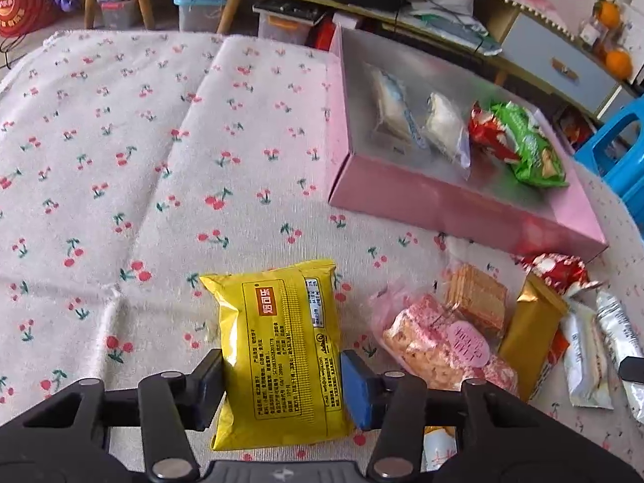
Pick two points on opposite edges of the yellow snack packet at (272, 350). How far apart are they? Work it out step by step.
Actual span ≈ 7.1 cm
Edge pixels: (264, 271), (283, 446)
Apparent span = √((283 - 264)² + (446 - 271)²) = 176 px
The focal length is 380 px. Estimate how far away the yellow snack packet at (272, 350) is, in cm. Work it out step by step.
Depth = focal length × actual span / apparent span = 380 × 7.1 / 176 = 15.3 cm
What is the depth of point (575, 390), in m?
0.19
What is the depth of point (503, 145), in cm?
27.4
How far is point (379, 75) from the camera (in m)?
0.29
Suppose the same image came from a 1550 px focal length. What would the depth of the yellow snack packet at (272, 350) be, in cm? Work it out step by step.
Depth = focal length × actual span / apparent span = 1550 × 7.1 / 176 = 62.5 cm
